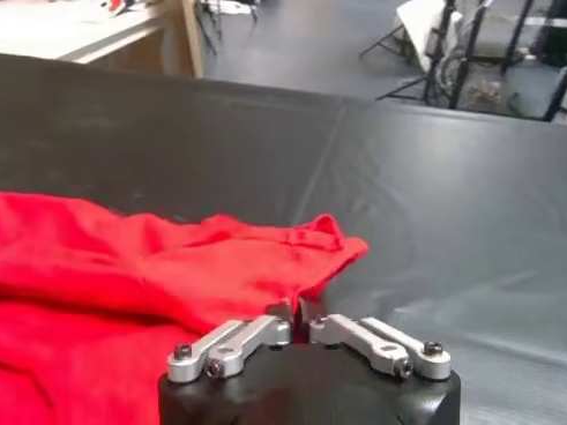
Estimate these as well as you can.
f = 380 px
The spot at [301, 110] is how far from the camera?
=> approx. 53.7cm
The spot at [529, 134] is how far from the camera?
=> approx. 48.3cm
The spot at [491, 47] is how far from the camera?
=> approx. 314.5cm
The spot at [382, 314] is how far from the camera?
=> approx. 28.0cm
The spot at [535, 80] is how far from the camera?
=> approx. 274.4cm
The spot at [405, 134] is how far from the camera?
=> approx. 48.4cm
